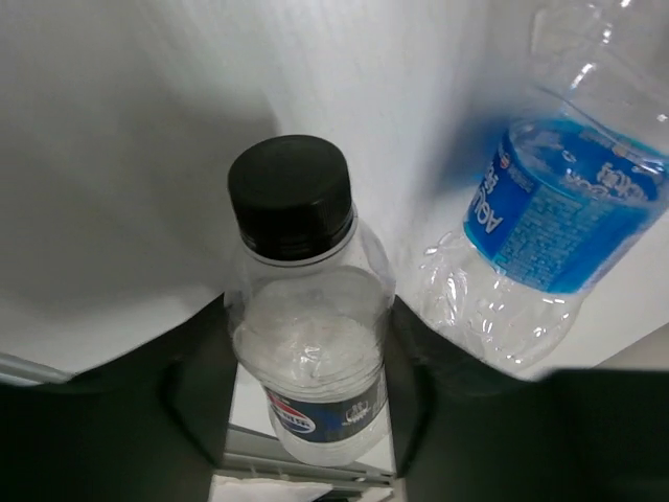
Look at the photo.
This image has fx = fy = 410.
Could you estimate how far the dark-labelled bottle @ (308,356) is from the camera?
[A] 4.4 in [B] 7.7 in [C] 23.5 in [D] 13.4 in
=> [A]
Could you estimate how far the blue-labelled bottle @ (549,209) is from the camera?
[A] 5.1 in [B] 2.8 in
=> [A]
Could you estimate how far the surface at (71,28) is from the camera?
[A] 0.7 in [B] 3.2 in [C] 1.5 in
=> [B]
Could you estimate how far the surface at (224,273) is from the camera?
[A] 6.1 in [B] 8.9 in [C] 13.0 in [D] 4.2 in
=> [A]
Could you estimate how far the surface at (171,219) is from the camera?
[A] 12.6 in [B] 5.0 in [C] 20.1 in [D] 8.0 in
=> [B]
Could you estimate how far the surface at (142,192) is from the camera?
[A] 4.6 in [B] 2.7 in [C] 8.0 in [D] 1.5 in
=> [A]
